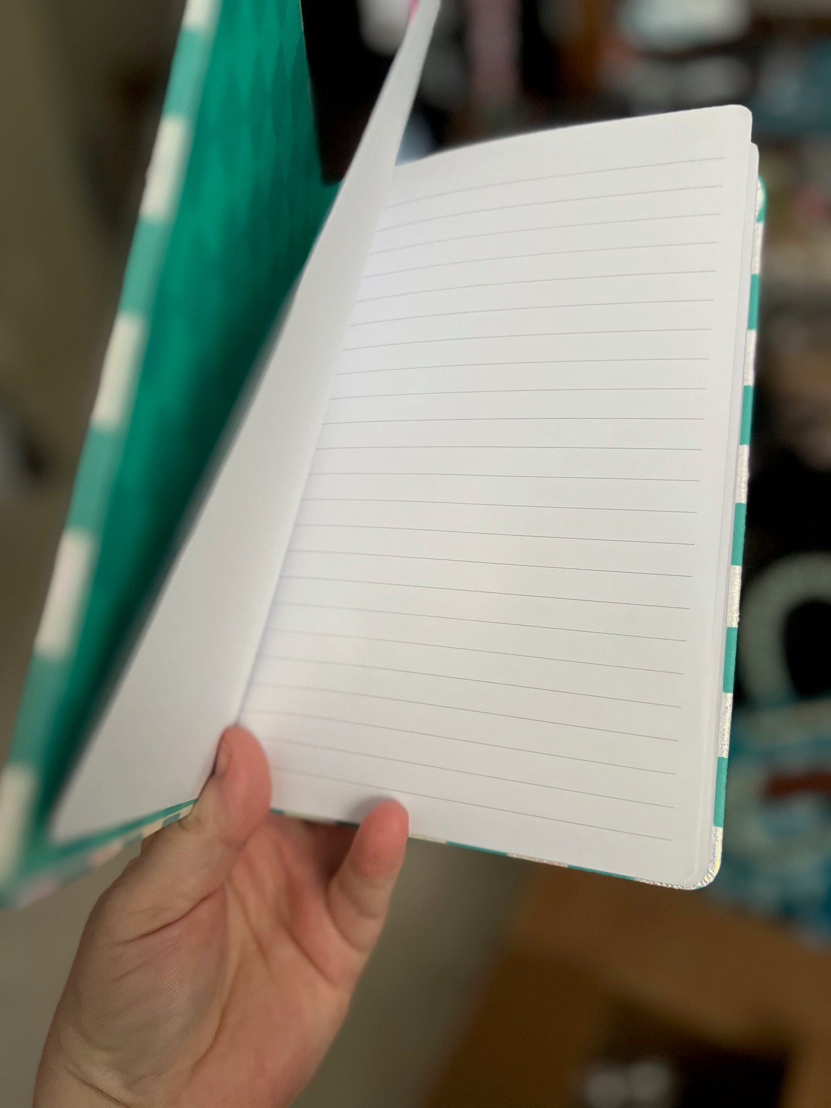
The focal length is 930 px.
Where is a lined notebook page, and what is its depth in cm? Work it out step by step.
Location: (524, 502)
Opposite edges: (463, 840), (602, 125)
Apparent size = sqrt((602 - 463)^2 + (840 - 125)^2) = 728 px
Physical size ≈ 20.0 cm
Depth = focal length * physical size / apparent size = 930 * 20.0 / 728 = 25.5 cm
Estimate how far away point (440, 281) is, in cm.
27.7
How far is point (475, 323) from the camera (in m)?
0.270
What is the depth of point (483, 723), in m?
0.249
